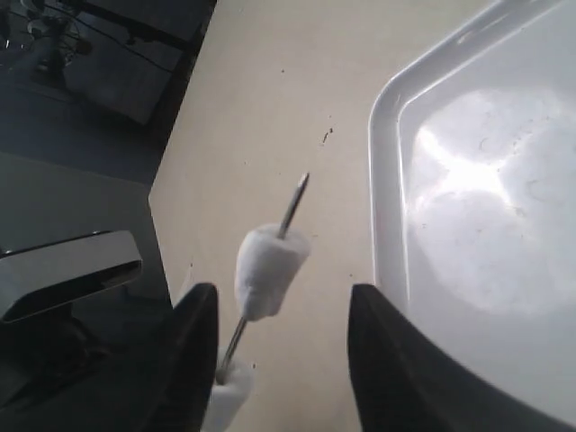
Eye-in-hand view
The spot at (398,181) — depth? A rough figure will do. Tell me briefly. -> Around 0.25 m.
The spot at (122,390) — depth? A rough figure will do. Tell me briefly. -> Around 0.07 m.
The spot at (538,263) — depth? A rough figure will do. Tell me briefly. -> Around 0.17 m.
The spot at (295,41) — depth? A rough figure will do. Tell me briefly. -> Around 0.44 m.
